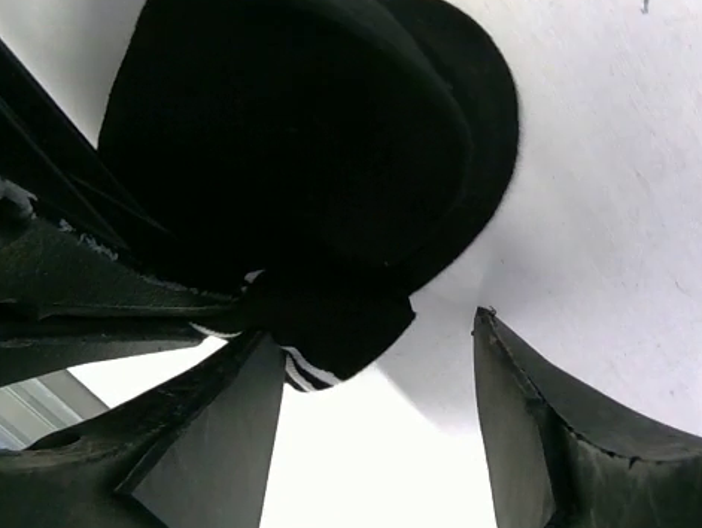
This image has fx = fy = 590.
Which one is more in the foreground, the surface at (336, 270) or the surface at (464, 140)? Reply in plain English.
Comparing the surface at (336, 270) with the surface at (464, 140), the nearer to the camera is the surface at (464, 140).
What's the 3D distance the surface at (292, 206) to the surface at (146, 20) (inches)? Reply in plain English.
In the real scene, the surface at (292, 206) and the surface at (146, 20) are separated by 2.0 inches, point to point.
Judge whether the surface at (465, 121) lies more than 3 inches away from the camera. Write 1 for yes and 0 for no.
1
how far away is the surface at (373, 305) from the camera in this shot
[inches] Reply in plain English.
The camera's distance to the surface at (373, 305) comes out to 5.8 inches.
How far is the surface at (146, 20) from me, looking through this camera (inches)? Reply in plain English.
The surface at (146, 20) is at a depth of 5.2 inches.
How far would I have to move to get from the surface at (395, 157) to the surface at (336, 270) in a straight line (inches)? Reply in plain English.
The estimated distance from the surface at (336, 270) to the surface at (395, 157) is 1.3 inches.
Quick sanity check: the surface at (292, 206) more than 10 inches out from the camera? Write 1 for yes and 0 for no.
0
